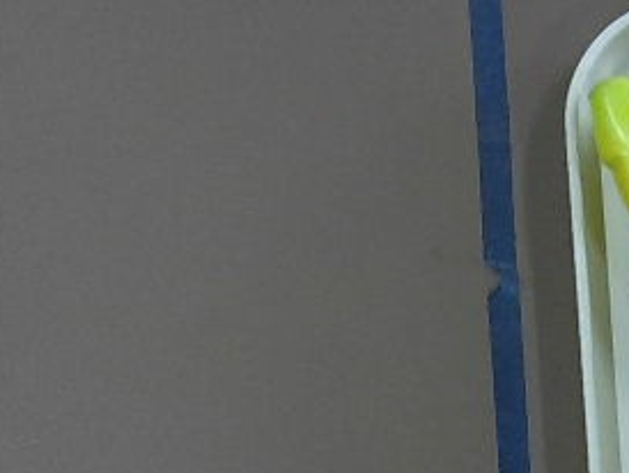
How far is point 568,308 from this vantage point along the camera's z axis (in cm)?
32.9

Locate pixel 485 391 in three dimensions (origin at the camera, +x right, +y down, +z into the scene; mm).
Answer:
(54, 49, 330)

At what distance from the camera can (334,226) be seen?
0.34m

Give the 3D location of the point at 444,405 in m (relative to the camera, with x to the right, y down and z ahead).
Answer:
(0.041, 0.053, 0.332)

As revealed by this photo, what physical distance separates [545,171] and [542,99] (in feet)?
0.07

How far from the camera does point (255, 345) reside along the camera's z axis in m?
0.34

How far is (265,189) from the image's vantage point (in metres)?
0.34

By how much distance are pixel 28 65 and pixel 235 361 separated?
0.373 ft

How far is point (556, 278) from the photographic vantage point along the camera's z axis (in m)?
0.33

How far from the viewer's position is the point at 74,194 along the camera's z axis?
0.34 m

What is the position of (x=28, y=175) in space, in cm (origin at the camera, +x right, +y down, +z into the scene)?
(-9.0, -1.9, 34.4)

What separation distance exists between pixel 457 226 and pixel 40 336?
13.8 cm

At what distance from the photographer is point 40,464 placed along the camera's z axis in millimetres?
344

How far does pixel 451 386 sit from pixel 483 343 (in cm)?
1.7

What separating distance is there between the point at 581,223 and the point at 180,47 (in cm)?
13.5

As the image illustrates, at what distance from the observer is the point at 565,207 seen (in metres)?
0.33

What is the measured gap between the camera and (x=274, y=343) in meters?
0.34

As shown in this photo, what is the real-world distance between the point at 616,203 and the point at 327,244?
90 millimetres
